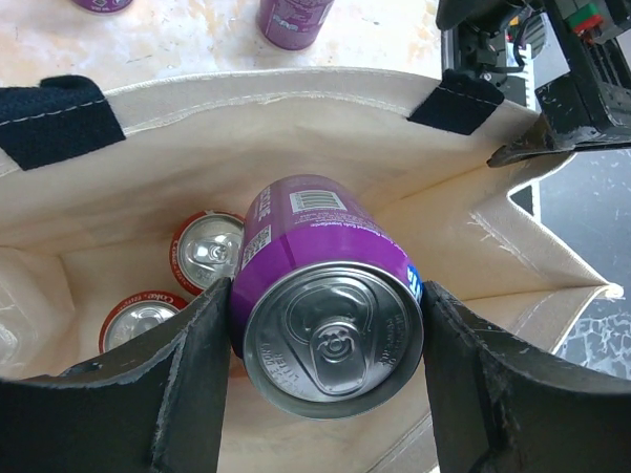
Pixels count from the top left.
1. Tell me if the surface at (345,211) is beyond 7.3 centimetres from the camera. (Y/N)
Y
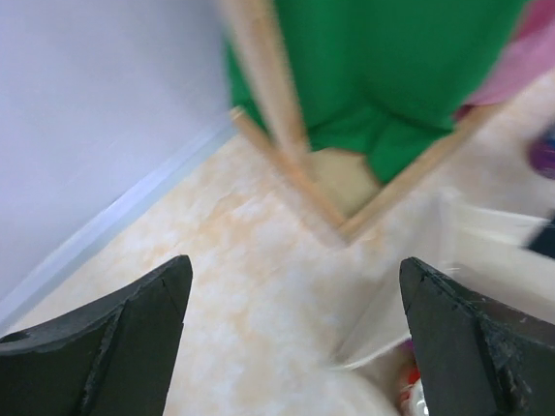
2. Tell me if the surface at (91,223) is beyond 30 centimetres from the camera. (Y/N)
Y
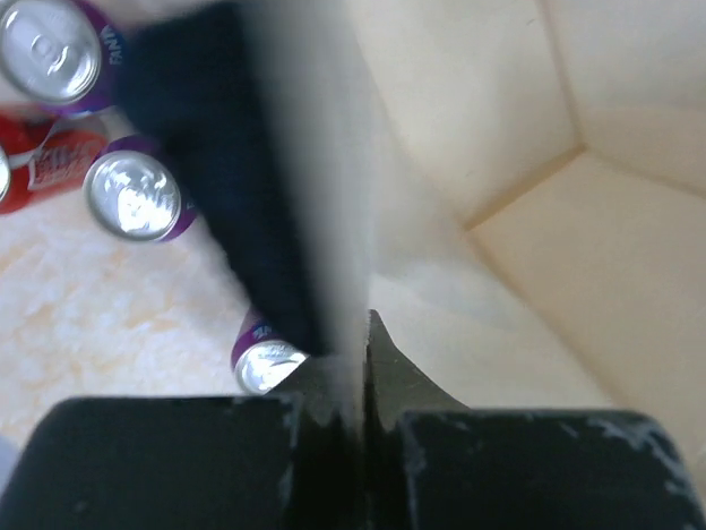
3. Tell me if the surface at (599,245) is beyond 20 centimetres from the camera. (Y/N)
Y
